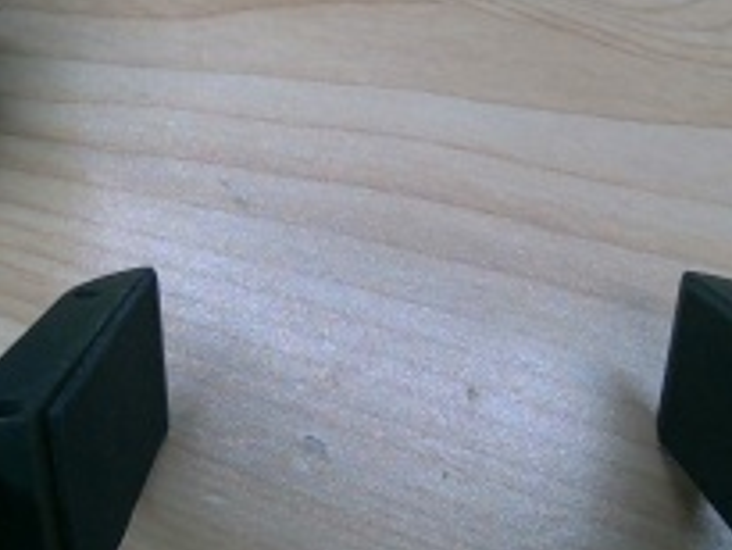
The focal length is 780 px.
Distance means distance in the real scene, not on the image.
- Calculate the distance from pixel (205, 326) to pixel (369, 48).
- 6.0 centimeters
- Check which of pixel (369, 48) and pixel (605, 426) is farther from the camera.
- pixel (369, 48)
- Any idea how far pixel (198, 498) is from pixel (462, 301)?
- 4.7 centimeters
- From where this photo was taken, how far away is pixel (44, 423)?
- 6.2 centimeters
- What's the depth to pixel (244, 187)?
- 12.5 centimeters
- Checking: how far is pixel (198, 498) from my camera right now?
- 10.0 centimeters
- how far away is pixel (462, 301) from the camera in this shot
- 11.5 centimeters
